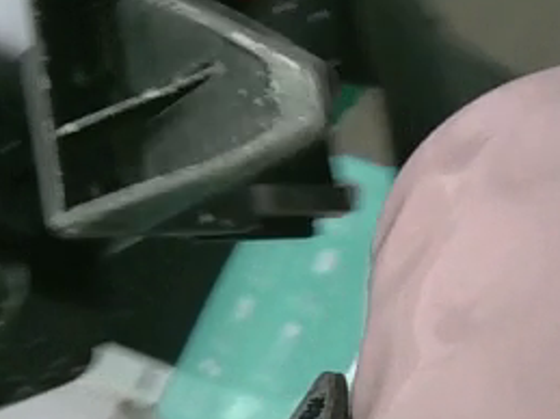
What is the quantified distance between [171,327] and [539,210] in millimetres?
767

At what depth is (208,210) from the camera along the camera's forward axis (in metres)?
0.239

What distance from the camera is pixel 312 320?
72.6 centimetres

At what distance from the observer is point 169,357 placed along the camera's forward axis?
2.801 ft

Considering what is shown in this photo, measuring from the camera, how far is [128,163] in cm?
21.5

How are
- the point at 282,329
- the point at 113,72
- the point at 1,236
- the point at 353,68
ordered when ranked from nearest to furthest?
the point at 113,72
the point at 353,68
the point at 1,236
the point at 282,329

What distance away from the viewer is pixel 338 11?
0.959 feet

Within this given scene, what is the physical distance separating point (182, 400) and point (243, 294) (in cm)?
11.7

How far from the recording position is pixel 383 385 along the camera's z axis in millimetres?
105

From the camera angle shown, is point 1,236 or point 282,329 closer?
point 1,236

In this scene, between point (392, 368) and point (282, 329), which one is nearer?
point (392, 368)

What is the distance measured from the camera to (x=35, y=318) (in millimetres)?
336

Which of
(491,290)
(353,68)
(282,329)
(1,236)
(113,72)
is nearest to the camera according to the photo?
(491,290)

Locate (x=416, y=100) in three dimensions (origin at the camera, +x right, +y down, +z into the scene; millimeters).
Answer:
(44, -35, 273)

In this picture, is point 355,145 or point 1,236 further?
point 355,145

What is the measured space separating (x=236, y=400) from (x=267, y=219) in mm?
527

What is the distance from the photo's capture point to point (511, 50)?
68.5 centimetres

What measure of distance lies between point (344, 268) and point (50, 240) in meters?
0.411

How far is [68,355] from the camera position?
354 mm

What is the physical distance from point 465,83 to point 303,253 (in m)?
0.522

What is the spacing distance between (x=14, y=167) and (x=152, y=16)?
12.4 cm

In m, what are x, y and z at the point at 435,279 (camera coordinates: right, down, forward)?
(0.020, 0.009, 0.109)

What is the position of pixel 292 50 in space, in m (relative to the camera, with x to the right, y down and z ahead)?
(0.003, -0.032, 0.175)
